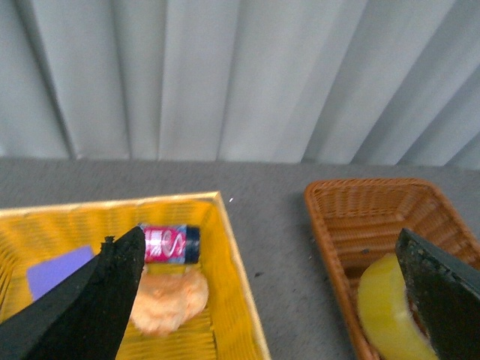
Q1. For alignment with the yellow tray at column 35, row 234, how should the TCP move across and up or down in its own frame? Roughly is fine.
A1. left by 25cm, then down by 15cm

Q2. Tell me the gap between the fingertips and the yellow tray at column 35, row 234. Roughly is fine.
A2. 35cm

